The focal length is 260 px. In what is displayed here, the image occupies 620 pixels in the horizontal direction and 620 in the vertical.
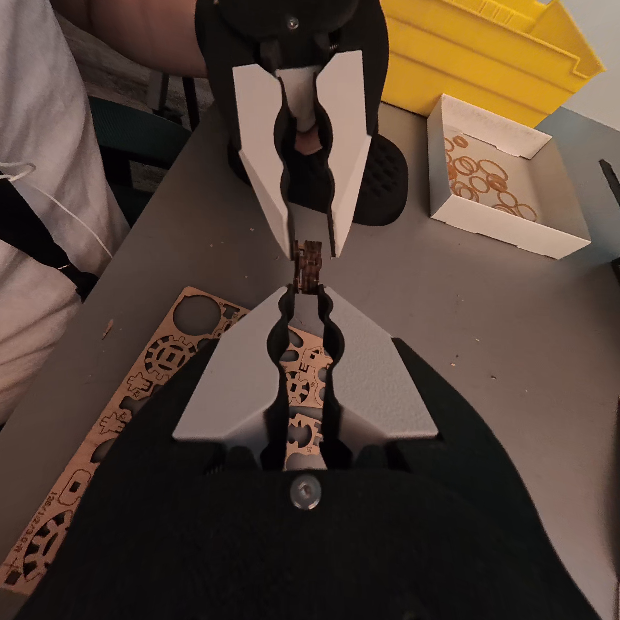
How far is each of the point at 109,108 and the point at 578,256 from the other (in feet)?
2.183

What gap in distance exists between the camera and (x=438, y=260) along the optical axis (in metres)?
0.264

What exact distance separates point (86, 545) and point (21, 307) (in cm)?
20.9

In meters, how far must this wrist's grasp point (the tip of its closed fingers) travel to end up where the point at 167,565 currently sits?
0.126

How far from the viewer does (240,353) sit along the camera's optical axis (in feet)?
0.291

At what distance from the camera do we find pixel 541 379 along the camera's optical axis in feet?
0.769

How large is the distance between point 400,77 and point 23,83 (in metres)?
0.367

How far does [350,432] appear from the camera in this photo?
0.070 meters

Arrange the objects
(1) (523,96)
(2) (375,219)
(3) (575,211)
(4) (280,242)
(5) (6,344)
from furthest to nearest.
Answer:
(1) (523,96)
(3) (575,211)
(2) (375,219)
(5) (6,344)
(4) (280,242)

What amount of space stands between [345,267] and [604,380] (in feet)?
0.900

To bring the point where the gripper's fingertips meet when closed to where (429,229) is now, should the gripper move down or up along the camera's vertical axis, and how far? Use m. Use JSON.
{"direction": "up", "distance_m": 0.073}

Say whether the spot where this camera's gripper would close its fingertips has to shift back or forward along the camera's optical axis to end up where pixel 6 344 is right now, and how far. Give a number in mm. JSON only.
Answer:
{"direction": "forward", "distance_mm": 24}

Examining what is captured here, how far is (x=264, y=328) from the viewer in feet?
0.327

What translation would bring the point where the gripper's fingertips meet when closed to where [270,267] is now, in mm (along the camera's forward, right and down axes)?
(63, -31, -22)

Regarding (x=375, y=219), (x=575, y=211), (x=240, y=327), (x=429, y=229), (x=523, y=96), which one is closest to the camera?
(x=240, y=327)

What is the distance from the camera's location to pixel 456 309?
0.800ft

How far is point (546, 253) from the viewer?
0.302 m

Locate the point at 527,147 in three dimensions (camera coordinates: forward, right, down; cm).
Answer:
(36.9, 30.9, -23.0)

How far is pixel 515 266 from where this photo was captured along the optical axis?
0.287 metres

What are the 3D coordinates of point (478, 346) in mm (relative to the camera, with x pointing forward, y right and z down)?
(233, 151, 33)

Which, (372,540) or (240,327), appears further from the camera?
(240,327)

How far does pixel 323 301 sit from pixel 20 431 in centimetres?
17.8

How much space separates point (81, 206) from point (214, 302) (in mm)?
139

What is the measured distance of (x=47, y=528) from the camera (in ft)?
0.412

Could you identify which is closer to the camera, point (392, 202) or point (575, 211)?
point (392, 202)

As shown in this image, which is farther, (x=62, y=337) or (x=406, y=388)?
(x=62, y=337)

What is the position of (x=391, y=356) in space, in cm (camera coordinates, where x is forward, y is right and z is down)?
(8.7, 2.7, 1.6)
